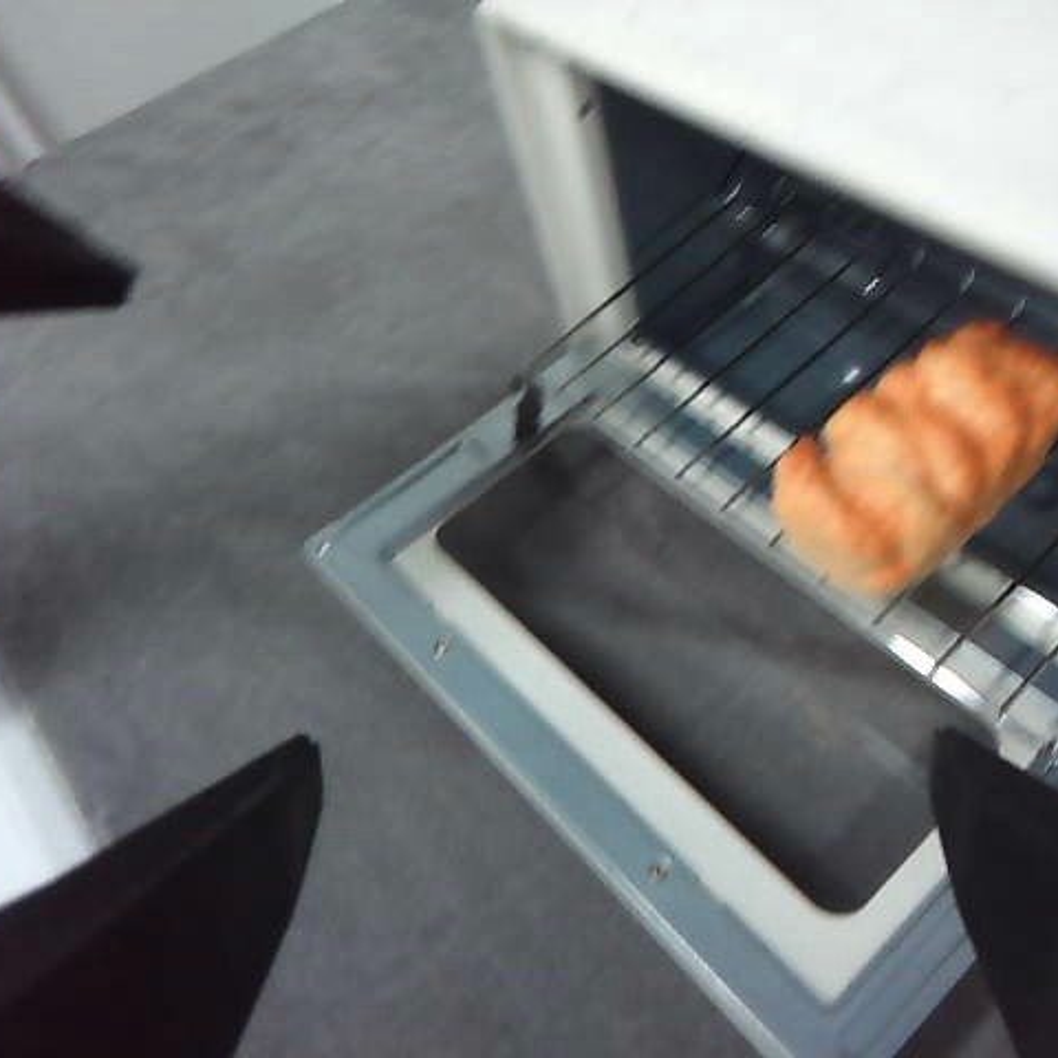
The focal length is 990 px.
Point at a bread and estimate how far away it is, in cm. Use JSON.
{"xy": [920, 461], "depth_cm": 30.1}
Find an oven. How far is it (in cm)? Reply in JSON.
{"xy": [719, 717], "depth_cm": 39.2}
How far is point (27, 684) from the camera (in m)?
0.443
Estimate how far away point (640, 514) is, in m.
0.455
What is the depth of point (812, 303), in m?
0.475
